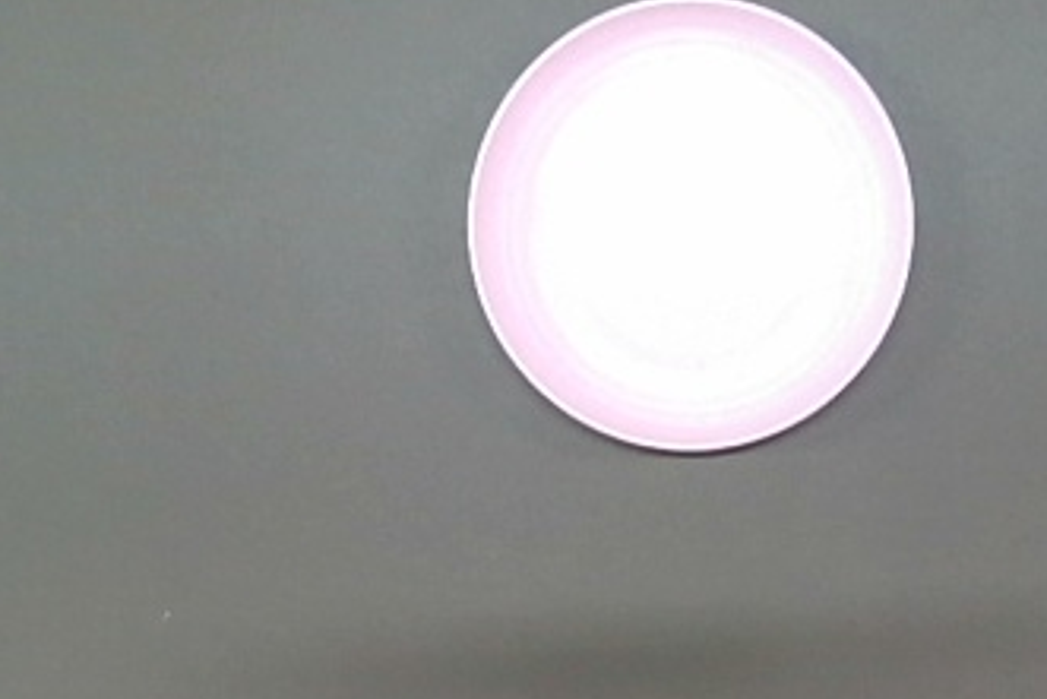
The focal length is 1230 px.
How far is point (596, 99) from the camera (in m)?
0.546
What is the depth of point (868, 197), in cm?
54.6
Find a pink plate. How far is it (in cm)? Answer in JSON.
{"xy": [694, 204], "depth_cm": 55.4}
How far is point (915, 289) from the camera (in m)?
0.567
